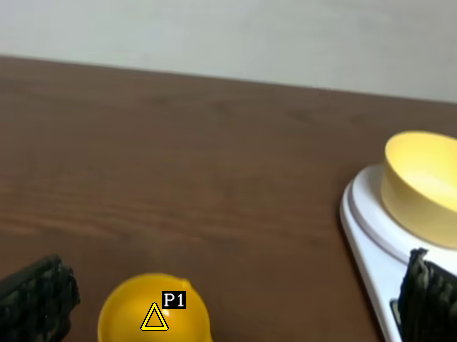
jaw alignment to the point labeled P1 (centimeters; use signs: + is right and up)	[-5.4, -13.0]
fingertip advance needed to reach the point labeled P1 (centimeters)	9.7
